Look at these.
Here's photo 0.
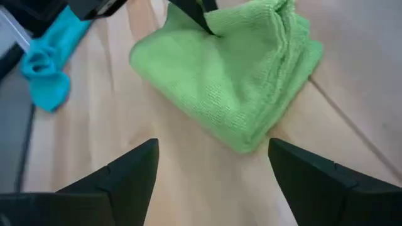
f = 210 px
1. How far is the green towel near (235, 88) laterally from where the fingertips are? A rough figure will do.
Right 17 mm.
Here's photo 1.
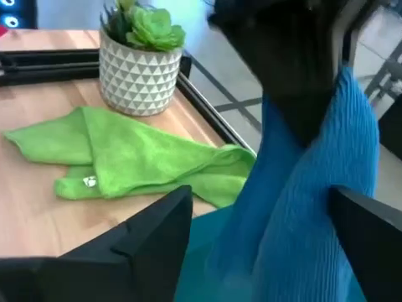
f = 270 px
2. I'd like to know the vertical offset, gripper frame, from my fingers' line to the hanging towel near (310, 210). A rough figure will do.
Down 7 mm.
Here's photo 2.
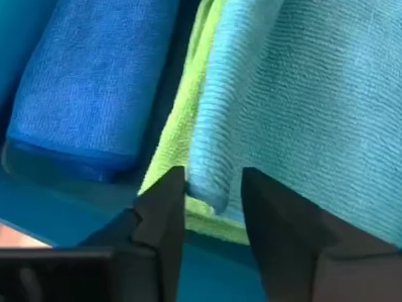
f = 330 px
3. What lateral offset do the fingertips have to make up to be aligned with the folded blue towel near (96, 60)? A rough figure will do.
Left 57 mm.
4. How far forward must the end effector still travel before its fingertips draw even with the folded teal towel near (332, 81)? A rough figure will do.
Approximately 32 mm.
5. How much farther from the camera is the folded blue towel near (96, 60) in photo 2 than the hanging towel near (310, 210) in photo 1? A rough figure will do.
61 mm.
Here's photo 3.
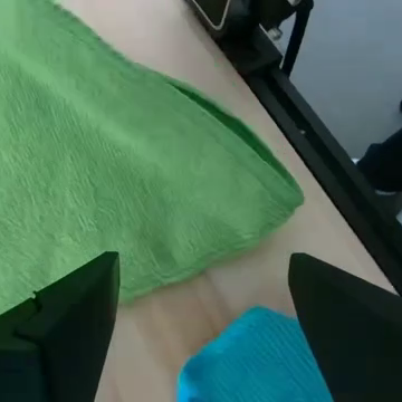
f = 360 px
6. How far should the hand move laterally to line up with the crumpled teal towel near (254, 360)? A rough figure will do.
Right 17 mm.
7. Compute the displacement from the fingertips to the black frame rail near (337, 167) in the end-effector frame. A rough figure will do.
Right 62 mm, up 16 mm and forward 58 mm.
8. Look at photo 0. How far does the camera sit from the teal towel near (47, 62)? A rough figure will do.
Approximately 353 mm.
